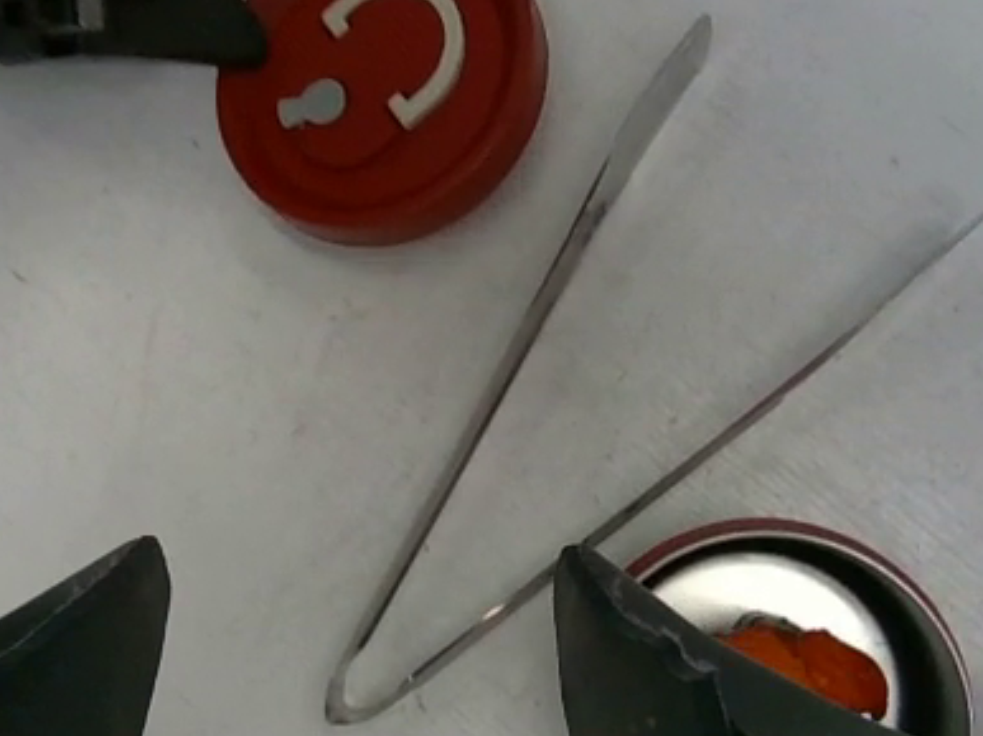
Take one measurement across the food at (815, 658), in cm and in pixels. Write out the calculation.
True span ~ 4.4 cm
Edge pixels: (747, 622), (888, 698)
Span in pixels = sqrt((888 - 747)**2 + (698 - 622)**2) = 160 px
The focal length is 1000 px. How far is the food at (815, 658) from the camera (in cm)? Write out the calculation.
Depth = focal length * true span / span in pixels = 1000 * 4.4 / 160 = 27.5 cm
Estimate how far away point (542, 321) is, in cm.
36.5
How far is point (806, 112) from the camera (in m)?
0.349
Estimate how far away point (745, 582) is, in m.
0.304
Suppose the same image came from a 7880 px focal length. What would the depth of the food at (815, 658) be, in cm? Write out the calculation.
Depth = focal length * true span / span in pixels = 7880 * 4.4 / 160 = 216.7 cm
